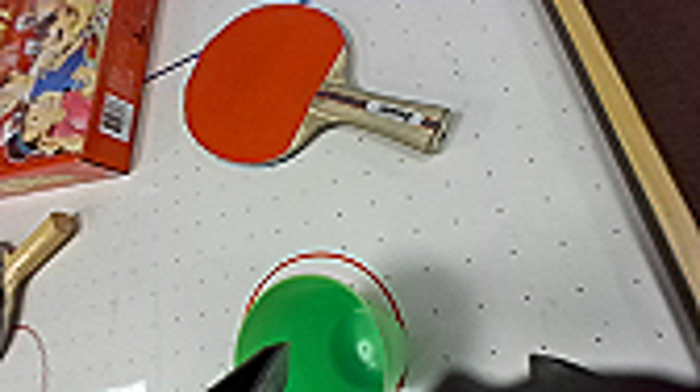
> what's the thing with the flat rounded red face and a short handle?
It's a ping-pong paddle.
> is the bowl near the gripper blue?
No, it's green.
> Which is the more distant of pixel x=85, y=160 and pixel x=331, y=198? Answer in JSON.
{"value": "pixel x=85, y=160"}
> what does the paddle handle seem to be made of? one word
Wood
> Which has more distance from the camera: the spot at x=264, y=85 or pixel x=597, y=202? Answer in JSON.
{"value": "spot at x=264, y=85"}
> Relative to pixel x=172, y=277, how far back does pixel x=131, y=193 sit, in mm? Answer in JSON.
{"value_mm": 52}
